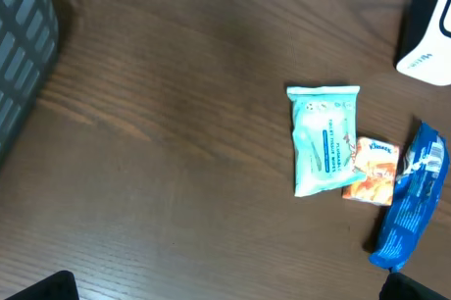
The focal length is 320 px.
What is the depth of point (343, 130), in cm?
37.1
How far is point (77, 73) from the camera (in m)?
0.34
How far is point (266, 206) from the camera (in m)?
0.37
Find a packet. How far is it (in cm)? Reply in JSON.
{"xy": [324, 104], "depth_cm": 36.9}
